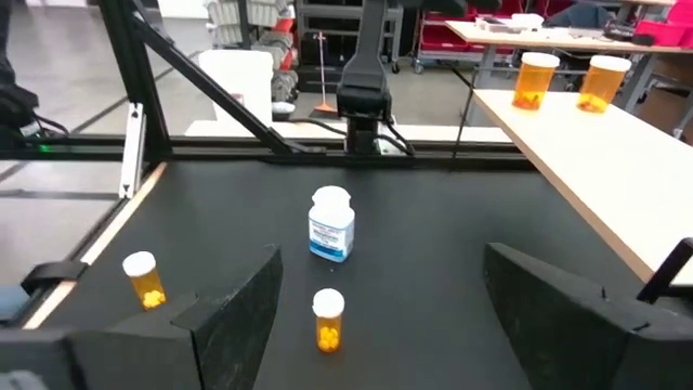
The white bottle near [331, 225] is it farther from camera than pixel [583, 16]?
no

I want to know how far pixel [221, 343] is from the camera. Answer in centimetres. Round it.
7 centimetres

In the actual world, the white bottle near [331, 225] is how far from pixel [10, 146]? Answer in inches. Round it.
24 inches

